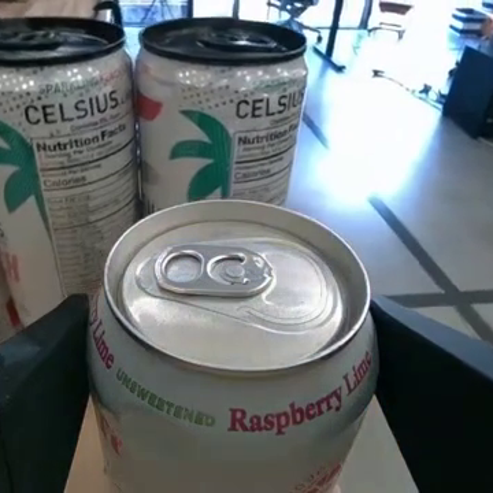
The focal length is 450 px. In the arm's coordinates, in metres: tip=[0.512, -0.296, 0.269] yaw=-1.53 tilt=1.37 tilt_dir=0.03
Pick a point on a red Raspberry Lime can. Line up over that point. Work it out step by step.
Red Raspberry Lime can: pixel (234, 293)
Going straight down, the gripper lands at: (240, 321)
Gap right in the image ≈ -0.005 m
Gap up in the image ≈ -0.013 m (measured parallel to the ground, though from here the point appears above the landing spot)
Image right, in the arm's axes = (cos(yaw), sin(yaw)) = (cos(-1.53), sin(-1.53)) = (0.041, -0.999)
Image up, in the arm's axes = (-sin(yaw), cos(yaw)) = (0.999, 0.041)
Move = gap right × image right + gap up × image up = -0.005 × (0.041, -0.999) + (-0.013) × (0.999, 0.041) = (-0.013, 0.004) m
New position = tip + move = (0.512, -0.296) + (-0.013, 0.004) = (0.499, -0.292) m
Length of the move = √((-0.013)² + 0.004²) = 0.014 m
Lined up to begin with (within 0.02 m)? 0.014 < 0.02, so yes
